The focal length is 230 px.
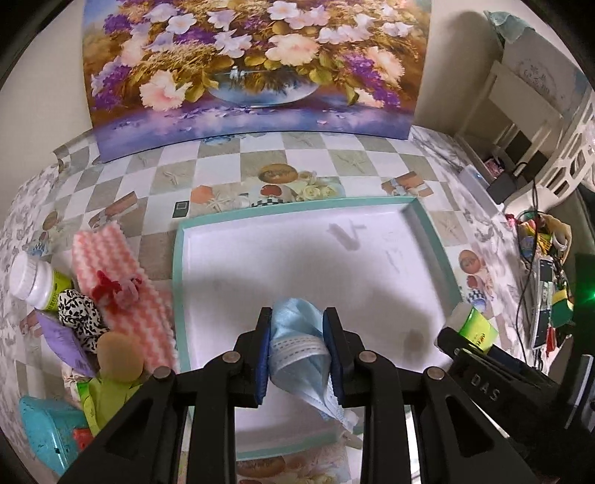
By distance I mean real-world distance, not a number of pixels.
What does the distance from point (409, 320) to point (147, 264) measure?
11.93 inches

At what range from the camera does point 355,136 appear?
0.357 metres

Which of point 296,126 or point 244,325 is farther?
point 296,126

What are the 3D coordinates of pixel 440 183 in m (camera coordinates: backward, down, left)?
(-0.335, -0.129, -0.256)

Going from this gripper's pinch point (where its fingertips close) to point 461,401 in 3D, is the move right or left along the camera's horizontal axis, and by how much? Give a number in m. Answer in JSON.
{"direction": "right", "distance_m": 0.052}

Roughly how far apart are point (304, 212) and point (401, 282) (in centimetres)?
13.7

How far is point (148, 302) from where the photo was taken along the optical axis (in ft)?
0.639

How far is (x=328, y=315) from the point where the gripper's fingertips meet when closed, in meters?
0.030

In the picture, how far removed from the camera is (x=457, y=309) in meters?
0.158

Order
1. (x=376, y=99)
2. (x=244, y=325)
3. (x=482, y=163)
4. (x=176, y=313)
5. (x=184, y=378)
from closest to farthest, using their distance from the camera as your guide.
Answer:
(x=184, y=378) → (x=176, y=313) → (x=244, y=325) → (x=376, y=99) → (x=482, y=163)

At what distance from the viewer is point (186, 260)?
223mm

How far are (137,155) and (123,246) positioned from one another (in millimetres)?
189

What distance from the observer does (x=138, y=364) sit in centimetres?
15.4

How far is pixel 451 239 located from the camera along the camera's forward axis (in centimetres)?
28.5

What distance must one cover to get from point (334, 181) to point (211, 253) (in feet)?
0.608

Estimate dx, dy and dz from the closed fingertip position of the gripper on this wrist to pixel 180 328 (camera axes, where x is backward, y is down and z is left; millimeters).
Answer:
(-45, 30, 102)

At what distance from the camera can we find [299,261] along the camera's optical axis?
240 mm

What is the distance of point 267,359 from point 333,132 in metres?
0.378

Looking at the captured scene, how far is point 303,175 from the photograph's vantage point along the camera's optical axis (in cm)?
29.8

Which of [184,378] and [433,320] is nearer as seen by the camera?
[184,378]

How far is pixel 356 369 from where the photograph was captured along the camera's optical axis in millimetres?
72

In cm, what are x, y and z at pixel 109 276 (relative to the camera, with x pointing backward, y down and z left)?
(-19.6, 2.4, 21.5)

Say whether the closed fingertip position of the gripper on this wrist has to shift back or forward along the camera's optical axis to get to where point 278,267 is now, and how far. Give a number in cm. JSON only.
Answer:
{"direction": "forward", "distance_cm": 10.4}

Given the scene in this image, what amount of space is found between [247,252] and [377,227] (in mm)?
160

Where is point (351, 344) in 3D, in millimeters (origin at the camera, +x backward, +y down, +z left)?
(-86, 36, -22)

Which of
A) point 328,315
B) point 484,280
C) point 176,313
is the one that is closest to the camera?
point 328,315
